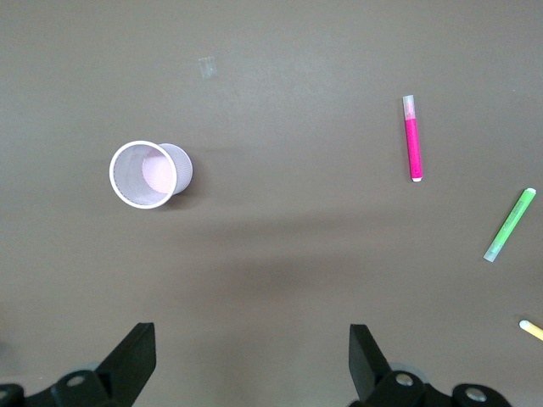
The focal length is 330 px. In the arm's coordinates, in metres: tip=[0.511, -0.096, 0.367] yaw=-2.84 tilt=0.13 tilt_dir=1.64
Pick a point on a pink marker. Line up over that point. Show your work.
Pink marker: pixel (413, 148)
Spot straight below the gripper: (274, 196)
Gap right in the picture: about 0.214 m
Gap up in the picture: about 0.075 m
Picture right, in the arm's axes = (cos(yaw), sin(yaw)) = (cos(-2.84), sin(-2.84)) = (-0.955, -0.297)
Picture up, in the arm's axes = (-sin(yaw), cos(yaw)) = (0.297, -0.955)
Move = gap right * picture right + gap up * picture up = 0.214 * (-0.955, -0.297) + 0.075 * (0.297, -0.955) = (-0.182, -0.135) m
Target = tip + move = (0.511, -0.096) + (-0.182, -0.135) = (0.329, -0.231) m
Length of the move = sqrt((-0.182)^2 + (-0.135)^2) = 0.227 m
Lined up already (within 0.02 m)? 0.227 >= 0.02, so no
